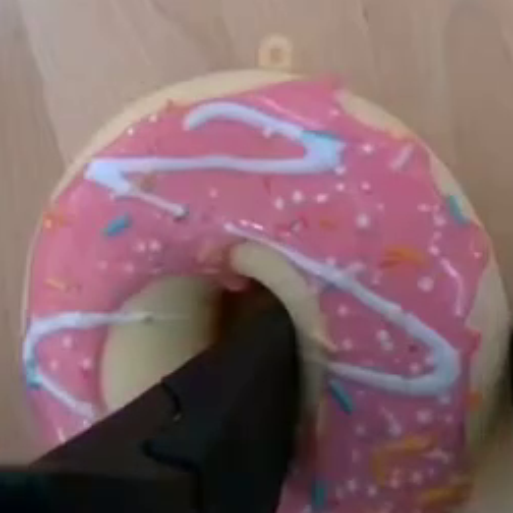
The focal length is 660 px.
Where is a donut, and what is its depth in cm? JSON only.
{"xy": [255, 180], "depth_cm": 9.1}
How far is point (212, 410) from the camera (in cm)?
6.7
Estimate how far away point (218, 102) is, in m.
0.094
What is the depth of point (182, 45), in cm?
12.9
